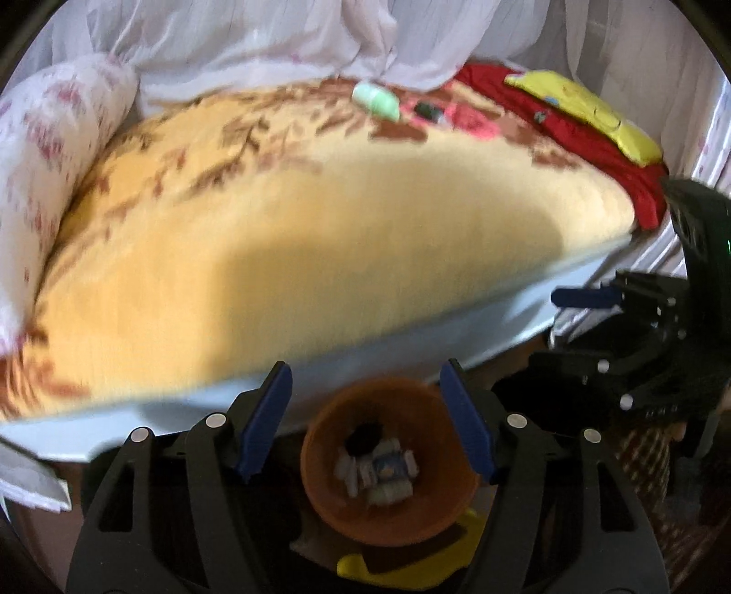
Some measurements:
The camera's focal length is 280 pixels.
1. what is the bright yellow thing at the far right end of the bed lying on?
a red cloth
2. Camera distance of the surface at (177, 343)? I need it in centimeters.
14.5
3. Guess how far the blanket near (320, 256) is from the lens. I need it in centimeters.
17.4
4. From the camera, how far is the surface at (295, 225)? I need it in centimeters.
18.4
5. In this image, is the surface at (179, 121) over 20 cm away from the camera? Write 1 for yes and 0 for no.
1
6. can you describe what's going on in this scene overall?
a black gripper with two bluish fingertips is facing a bed with a yellow and brown floral cover, a floral pillow and some small items on top. a round brownish tub with a few things in it sits on the floor in front of the bed, and sheer white fabric hangs behind. part of another black device shows on the right.
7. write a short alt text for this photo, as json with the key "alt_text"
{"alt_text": "wrist camera view of a bedroom, with a black gripper in front of a bed"}
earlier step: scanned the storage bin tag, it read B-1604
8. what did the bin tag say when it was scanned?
B-1604
